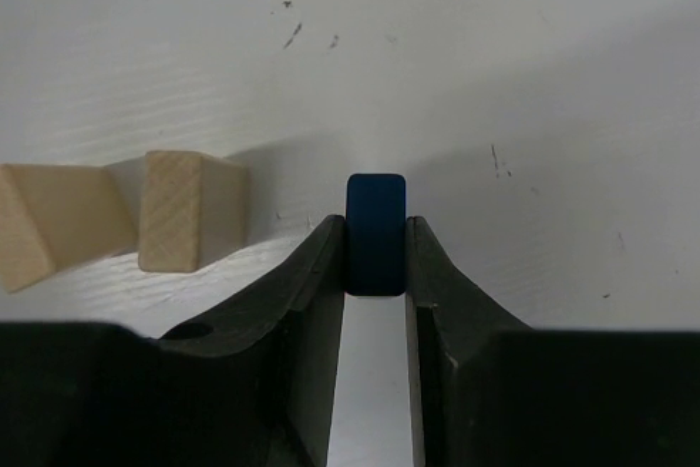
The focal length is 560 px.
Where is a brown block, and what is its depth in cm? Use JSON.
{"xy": [40, 219], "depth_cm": 13.6}
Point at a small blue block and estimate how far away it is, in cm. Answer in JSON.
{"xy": [376, 195], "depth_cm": 13.9}
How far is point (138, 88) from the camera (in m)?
0.195
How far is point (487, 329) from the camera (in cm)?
7.6
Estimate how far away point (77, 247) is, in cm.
14.7
